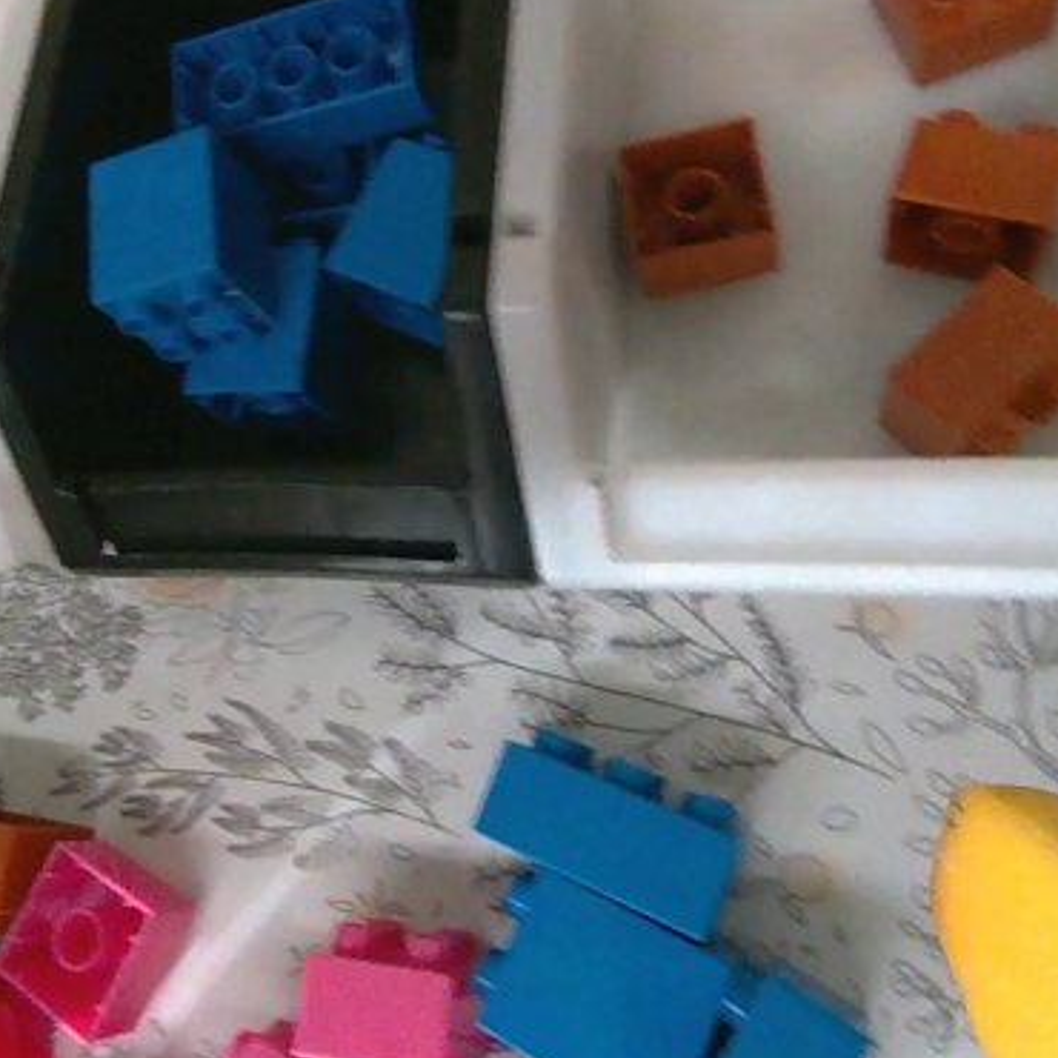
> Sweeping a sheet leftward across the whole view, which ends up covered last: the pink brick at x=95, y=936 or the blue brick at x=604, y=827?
the pink brick
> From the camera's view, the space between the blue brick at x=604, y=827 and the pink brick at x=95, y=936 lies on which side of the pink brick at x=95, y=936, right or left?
right
